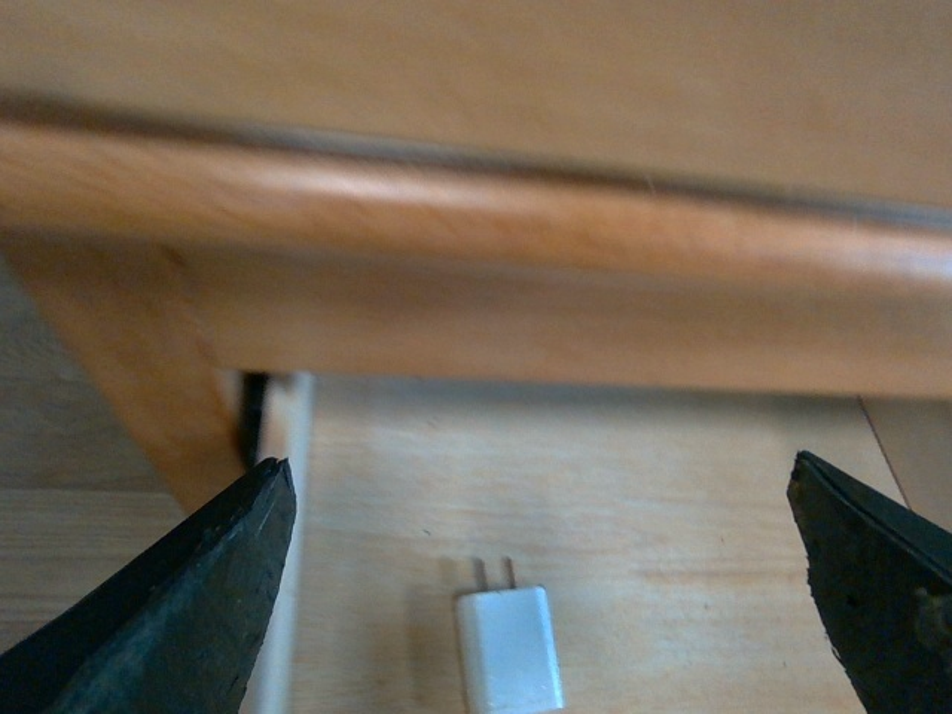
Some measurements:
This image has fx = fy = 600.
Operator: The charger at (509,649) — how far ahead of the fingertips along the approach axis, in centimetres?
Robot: 7.8 centimetres
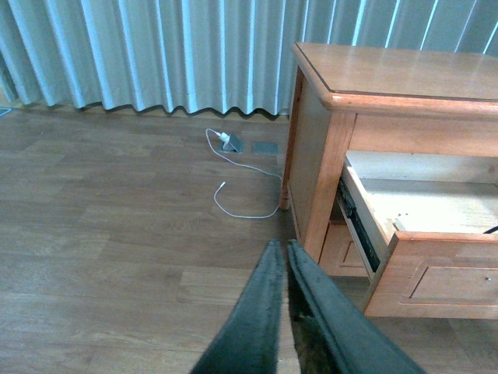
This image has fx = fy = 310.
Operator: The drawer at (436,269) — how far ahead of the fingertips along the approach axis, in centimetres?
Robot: 18.0 centimetres
